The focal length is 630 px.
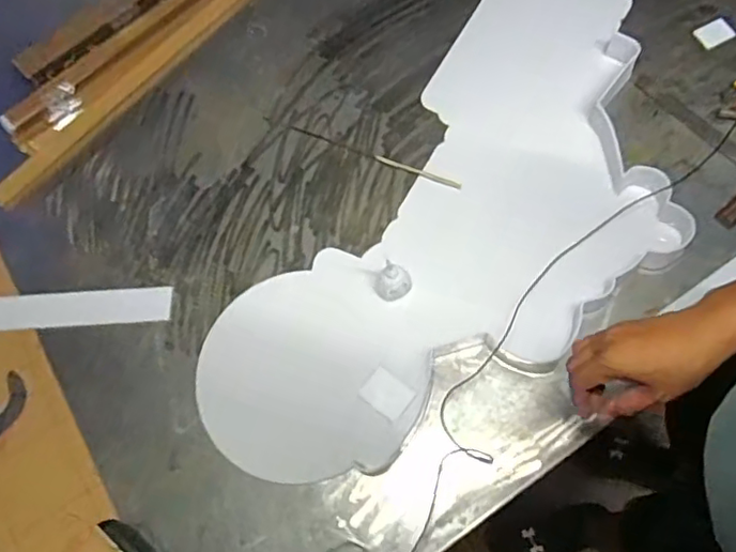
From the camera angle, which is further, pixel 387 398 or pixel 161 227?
pixel 161 227

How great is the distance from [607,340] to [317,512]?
0.43 m

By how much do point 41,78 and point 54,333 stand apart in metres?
0.42

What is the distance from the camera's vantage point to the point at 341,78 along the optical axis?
102.8cm

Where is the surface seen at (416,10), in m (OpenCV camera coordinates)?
(0.082, -0.447, 1.054)

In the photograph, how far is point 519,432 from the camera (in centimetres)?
79.4

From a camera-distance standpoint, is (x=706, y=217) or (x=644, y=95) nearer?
(x=706, y=217)

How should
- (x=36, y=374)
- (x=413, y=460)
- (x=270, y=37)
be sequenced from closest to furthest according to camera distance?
1. (x=413, y=460)
2. (x=36, y=374)
3. (x=270, y=37)

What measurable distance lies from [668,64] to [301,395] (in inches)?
29.78

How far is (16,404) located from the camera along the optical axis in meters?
0.89

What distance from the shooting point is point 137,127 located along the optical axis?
1.03 metres

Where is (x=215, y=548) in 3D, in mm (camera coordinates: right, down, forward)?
(-184, 331, 779)

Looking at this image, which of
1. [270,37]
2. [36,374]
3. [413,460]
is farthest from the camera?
[270,37]

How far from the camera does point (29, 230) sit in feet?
3.22

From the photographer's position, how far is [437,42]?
1.05m

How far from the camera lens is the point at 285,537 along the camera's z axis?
2.560 ft

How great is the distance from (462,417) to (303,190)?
40.8cm

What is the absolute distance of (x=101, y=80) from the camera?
1048mm

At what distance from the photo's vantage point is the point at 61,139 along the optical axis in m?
1.03

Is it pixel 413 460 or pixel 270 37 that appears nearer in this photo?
pixel 413 460

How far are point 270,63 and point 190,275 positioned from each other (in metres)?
0.38

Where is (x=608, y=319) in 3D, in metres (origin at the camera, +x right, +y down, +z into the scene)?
(0.322, 0.058, 0.824)

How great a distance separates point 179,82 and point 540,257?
2.131 ft
